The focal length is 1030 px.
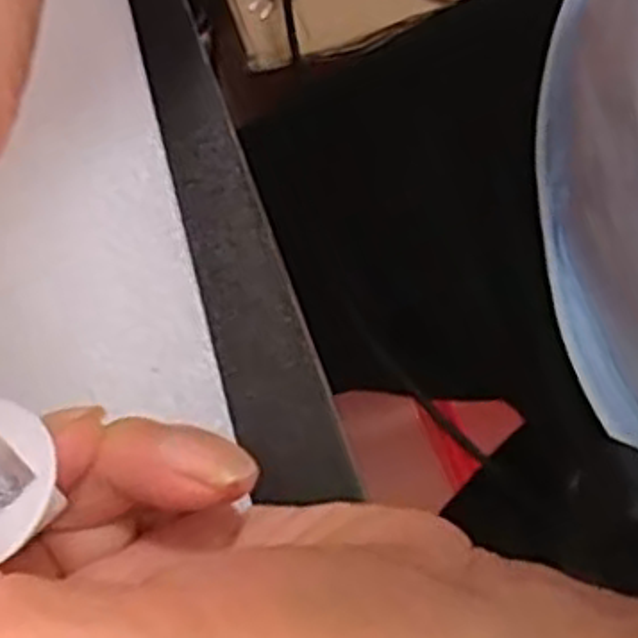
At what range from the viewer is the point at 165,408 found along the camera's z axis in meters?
0.25

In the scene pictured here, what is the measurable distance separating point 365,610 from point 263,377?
0.638ft

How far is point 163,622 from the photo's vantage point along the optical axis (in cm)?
16.4

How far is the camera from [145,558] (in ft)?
0.69

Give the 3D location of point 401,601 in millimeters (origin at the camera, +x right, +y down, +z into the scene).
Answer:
(14, 48, 178)

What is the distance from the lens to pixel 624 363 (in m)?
0.38

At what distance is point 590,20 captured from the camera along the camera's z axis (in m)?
0.39

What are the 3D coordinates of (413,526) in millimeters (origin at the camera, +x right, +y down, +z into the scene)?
(20, 43, 216)

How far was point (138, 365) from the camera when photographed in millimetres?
254

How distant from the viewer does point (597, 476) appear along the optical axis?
0.885 feet

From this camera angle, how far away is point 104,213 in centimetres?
26.2

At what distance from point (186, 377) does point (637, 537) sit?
4.58 inches

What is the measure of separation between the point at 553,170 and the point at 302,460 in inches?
6.30

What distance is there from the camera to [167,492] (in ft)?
0.67

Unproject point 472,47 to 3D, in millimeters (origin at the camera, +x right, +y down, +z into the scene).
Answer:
(86, -151, 562)
